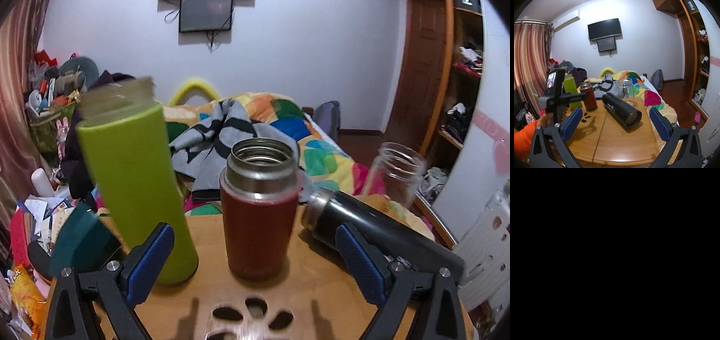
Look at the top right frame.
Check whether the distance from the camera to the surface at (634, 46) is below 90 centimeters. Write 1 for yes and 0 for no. 0
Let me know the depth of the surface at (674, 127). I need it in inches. 2.3
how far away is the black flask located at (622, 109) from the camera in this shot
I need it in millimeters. 235
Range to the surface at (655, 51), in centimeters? 162.7
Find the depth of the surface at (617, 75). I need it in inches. 43.3
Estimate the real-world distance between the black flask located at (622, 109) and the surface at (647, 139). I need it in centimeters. 12.0
